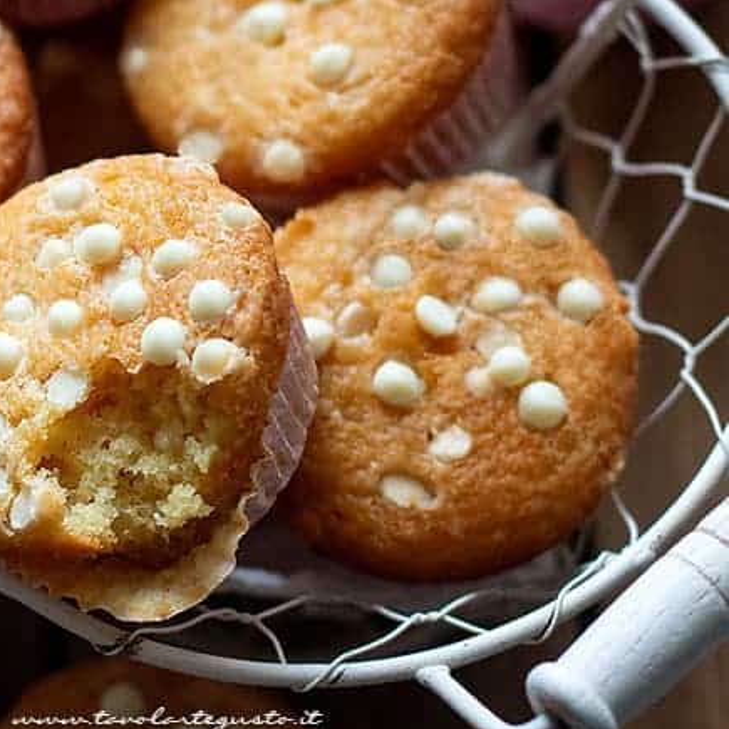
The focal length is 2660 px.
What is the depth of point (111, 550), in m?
0.438
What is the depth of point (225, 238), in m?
0.443
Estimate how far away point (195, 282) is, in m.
0.439
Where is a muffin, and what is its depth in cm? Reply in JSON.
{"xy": [104, 384], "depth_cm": 44.0}
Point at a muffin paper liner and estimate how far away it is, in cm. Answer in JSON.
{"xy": [228, 528], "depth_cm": 44.2}
